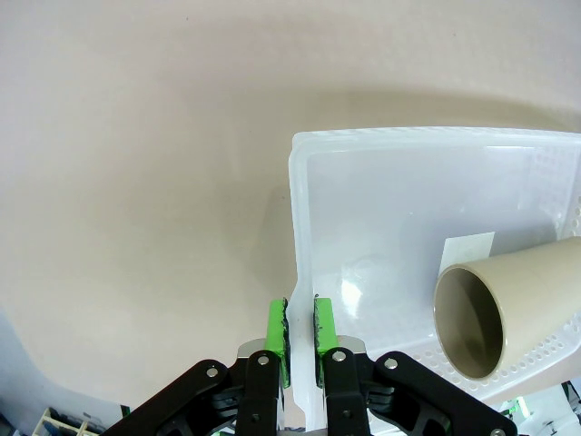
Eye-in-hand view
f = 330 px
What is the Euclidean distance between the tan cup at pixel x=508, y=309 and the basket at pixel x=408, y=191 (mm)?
Around 94 millimeters
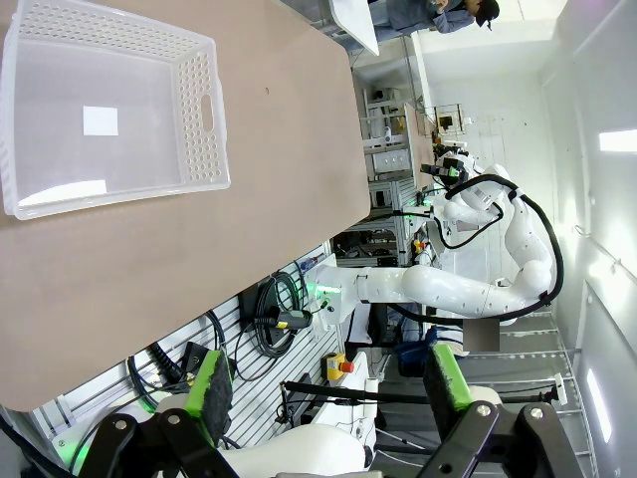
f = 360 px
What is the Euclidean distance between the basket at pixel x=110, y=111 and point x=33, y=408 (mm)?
Around 361 millimeters
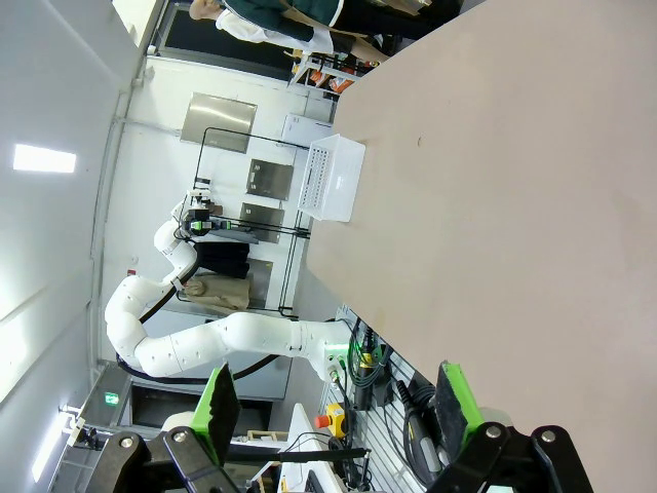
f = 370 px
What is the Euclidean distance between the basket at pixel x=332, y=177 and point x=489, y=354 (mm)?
Around 562 millimeters
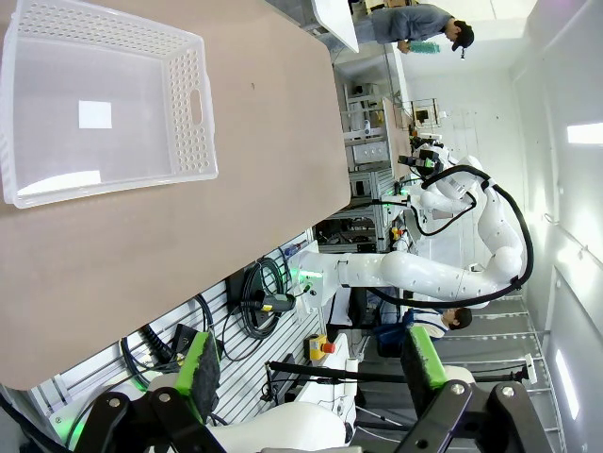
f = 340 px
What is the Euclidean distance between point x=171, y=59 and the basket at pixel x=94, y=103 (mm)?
Around 169 millimeters
